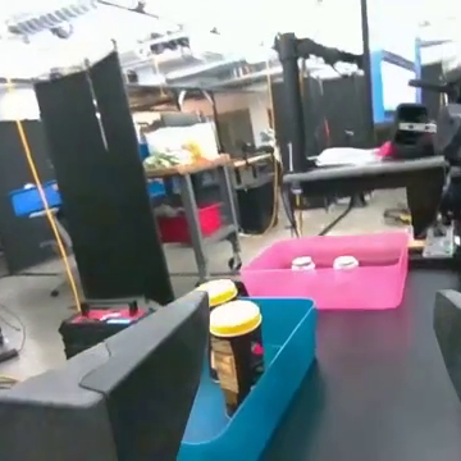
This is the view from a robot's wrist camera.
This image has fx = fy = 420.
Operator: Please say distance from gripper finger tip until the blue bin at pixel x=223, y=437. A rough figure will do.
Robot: 24 cm
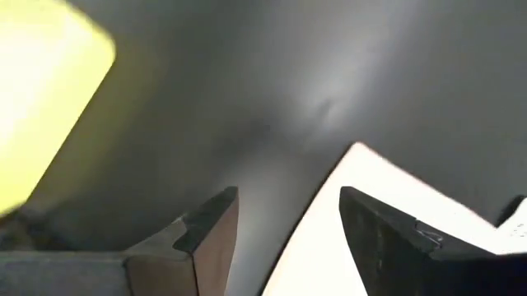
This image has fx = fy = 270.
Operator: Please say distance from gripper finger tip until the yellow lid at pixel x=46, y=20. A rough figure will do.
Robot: 24 cm
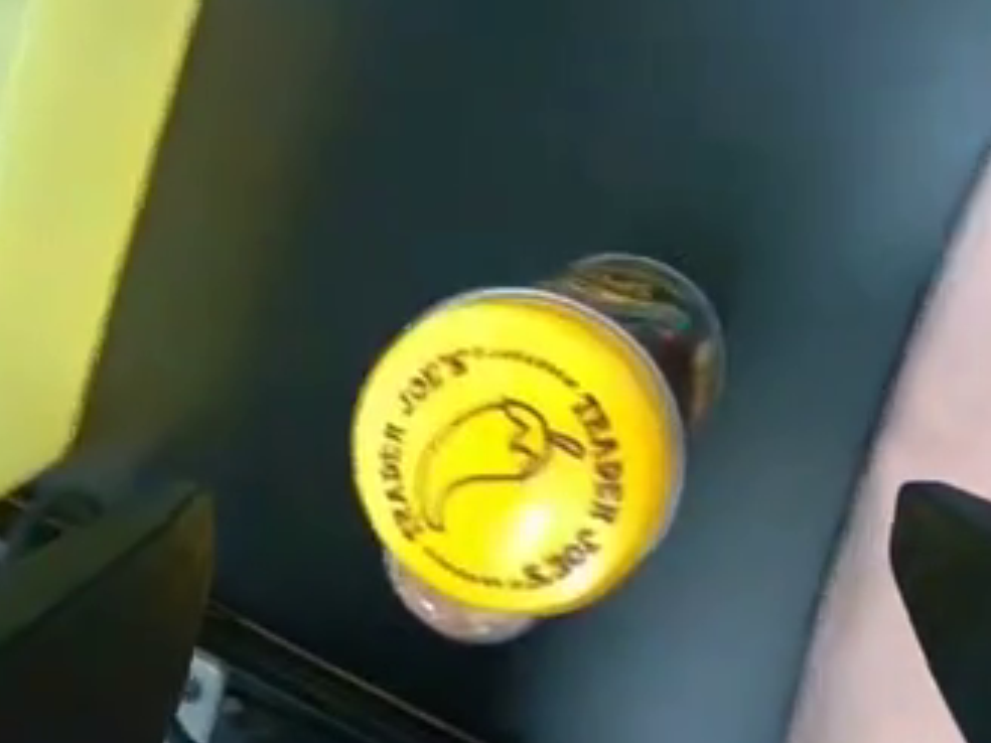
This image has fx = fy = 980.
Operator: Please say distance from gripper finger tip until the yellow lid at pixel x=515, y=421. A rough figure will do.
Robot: 3 cm
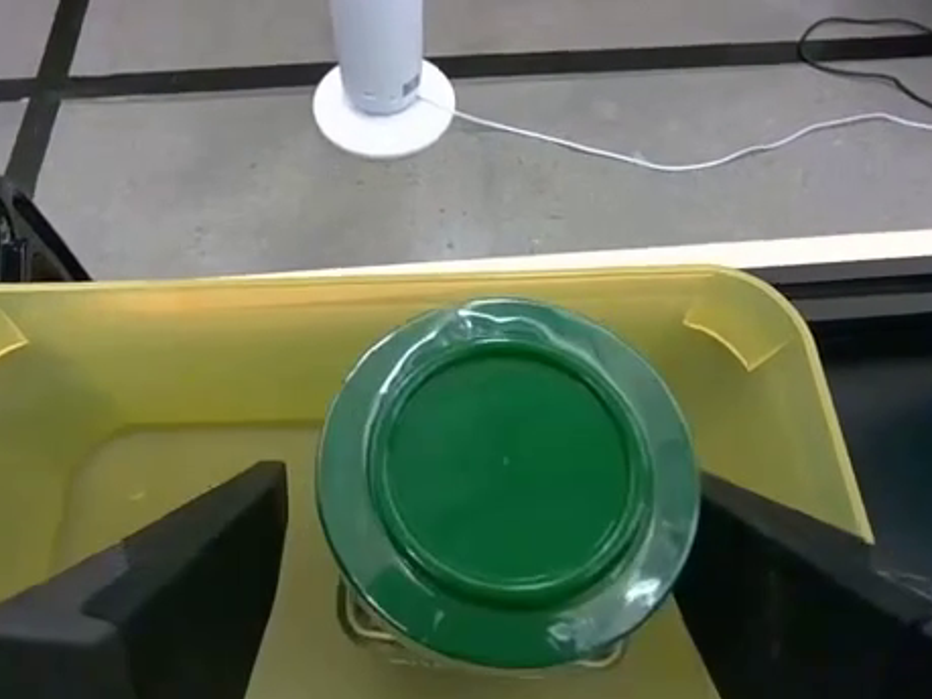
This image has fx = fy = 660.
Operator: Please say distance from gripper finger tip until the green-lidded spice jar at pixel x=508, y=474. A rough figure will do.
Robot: 3 cm
